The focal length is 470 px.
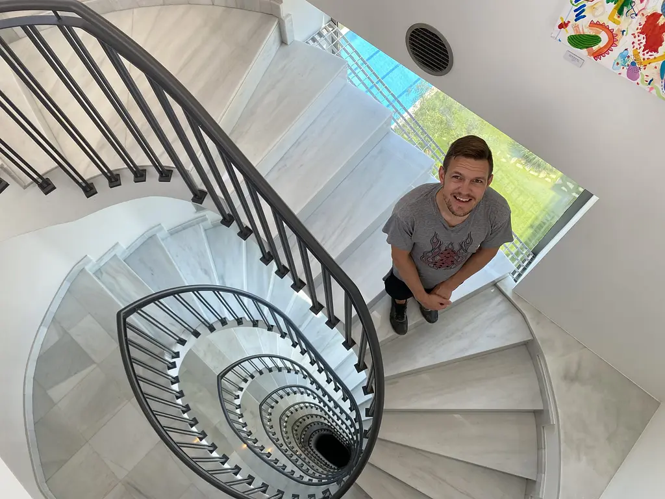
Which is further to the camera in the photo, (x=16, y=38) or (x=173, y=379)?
(x=173, y=379)

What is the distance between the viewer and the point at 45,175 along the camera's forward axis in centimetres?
292

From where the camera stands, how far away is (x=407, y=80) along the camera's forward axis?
4020mm

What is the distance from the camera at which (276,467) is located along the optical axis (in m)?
6.17

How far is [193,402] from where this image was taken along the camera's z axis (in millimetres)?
5730

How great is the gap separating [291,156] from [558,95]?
2040 mm

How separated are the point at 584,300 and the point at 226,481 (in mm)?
4346

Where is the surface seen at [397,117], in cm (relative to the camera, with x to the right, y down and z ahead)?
(59, -118, 422)

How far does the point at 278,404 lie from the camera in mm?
7809

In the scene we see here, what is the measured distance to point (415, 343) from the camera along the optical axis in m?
3.75

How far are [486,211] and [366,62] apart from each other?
245 cm

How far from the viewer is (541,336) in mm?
3613

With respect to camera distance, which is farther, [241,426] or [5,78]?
[241,426]

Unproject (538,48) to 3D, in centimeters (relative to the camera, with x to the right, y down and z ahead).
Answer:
(96, -94, 219)

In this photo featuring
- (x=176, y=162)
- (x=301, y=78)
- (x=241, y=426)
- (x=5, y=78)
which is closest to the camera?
(x=176, y=162)

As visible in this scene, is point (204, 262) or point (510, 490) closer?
point (510, 490)

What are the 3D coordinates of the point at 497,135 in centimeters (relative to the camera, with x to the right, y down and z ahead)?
(126, -87, 359)

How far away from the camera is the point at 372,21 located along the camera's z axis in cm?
292

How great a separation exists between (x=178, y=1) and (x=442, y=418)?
4.04 meters

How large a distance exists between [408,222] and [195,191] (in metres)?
1.28

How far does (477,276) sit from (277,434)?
5.72 m

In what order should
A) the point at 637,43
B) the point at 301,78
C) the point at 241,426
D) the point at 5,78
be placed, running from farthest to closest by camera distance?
the point at 241,426, the point at 301,78, the point at 5,78, the point at 637,43

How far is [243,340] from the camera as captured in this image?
20.8 feet
